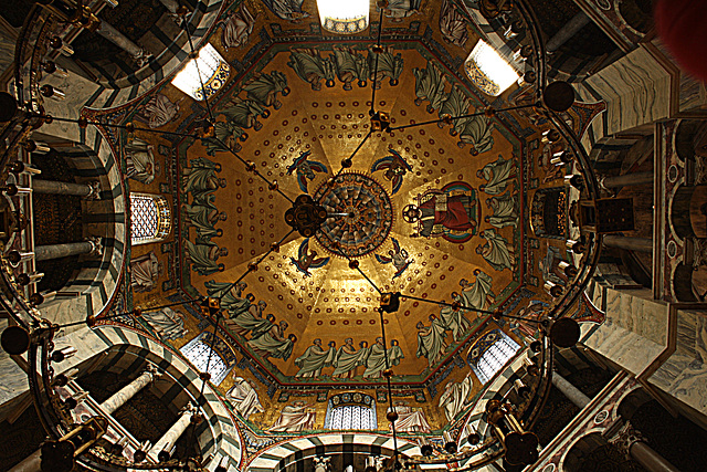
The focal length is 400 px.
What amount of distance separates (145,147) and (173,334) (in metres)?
5.19

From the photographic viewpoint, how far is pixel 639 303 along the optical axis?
7203 mm

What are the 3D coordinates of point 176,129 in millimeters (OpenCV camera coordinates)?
(-5085, -3041, 11352)

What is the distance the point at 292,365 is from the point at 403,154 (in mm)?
7941

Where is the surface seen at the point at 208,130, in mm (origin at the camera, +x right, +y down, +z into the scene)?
(-3102, -2241, 8453)

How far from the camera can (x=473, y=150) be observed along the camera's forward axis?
12281 millimetres

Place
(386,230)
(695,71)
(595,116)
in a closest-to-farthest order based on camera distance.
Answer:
(695,71), (595,116), (386,230)

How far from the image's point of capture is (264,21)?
1048 centimetres

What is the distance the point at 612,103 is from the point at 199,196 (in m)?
10.9

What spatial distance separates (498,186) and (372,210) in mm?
4331

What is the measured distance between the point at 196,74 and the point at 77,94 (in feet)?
11.3

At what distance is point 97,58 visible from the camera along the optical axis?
838 cm

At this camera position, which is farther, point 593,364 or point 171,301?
point 171,301

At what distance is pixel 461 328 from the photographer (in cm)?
1256

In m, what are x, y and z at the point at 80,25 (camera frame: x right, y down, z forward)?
(-4.07, -3.12, 5.89)

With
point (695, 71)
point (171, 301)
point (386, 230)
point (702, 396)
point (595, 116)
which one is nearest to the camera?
point (695, 71)

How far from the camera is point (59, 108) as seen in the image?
7.73 m

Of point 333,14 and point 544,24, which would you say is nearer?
point 544,24

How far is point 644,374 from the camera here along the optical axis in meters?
6.72

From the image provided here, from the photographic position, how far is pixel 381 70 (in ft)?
38.6

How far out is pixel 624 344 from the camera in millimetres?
7371

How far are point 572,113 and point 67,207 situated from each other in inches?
452

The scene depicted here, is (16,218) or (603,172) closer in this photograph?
(16,218)
